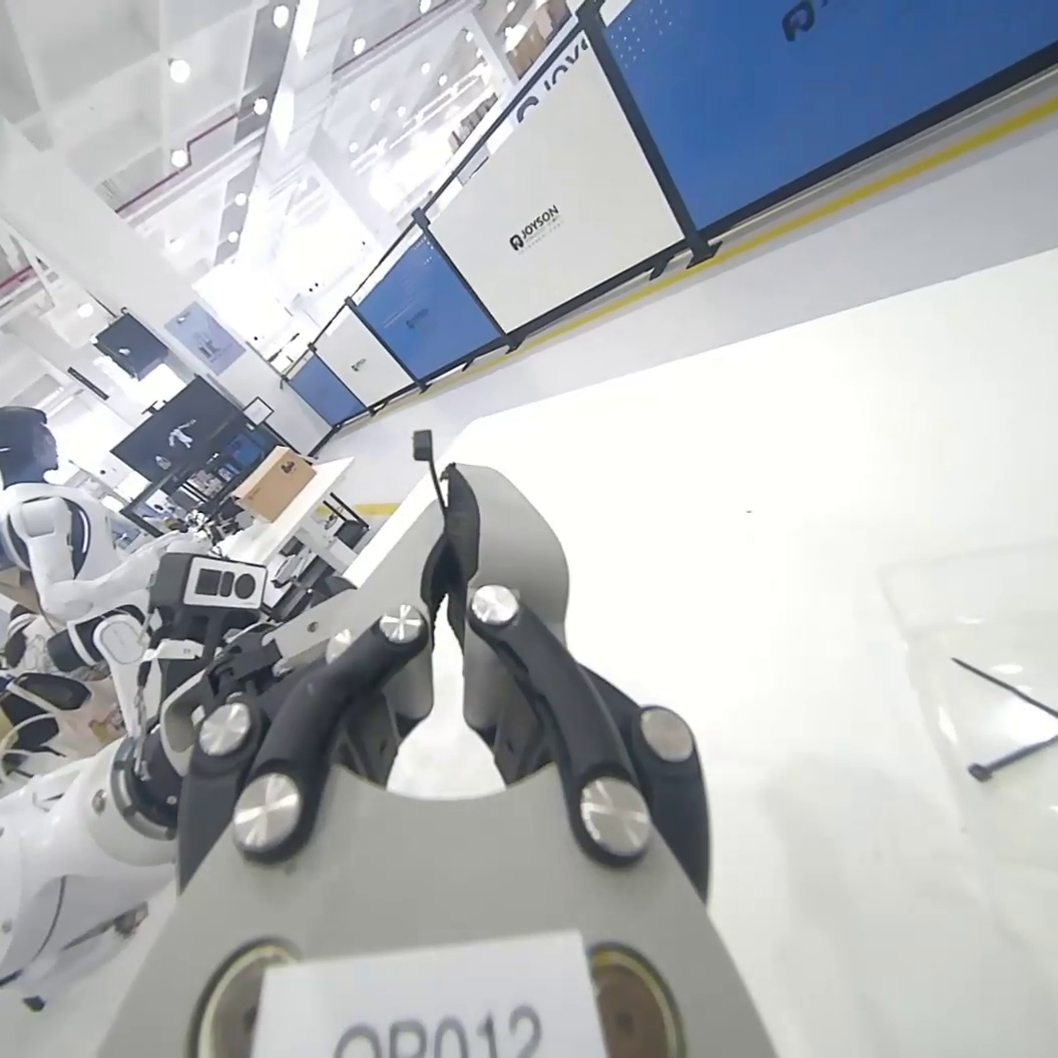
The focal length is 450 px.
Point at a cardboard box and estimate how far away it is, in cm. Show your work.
Pixel: (283, 475)
Opposite edges: (249, 510), (303, 456)
Size in pixels = sqrt((303 - 249)**2 + (510 - 456)**2) = 76 px
Physical size ~ 27.7 cm
Depth = focal length * physical size / size in pixels = 450 * 27.7 / 76 = 164.0 cm
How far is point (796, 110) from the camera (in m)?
1.538
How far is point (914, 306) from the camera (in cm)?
32.8
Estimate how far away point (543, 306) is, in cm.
259.2
